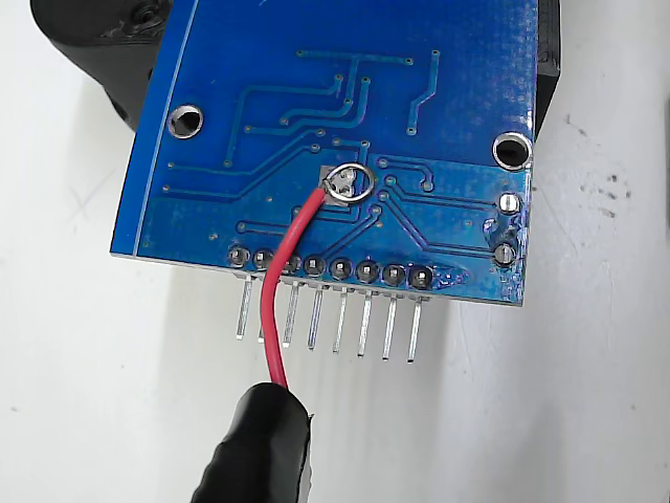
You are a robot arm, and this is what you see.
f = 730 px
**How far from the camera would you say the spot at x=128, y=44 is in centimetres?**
16.3 centimeters

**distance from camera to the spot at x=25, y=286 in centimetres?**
23.5 centimeters

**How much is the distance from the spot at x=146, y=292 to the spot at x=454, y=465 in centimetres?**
11.2 centimeters

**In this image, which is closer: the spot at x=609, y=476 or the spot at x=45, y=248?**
the spot at x=609, y=476

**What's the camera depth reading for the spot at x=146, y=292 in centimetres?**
22.8 centimeters

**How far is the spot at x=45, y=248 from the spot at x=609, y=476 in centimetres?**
20.4 centimeters

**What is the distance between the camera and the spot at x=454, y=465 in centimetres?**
20.3 centimeters

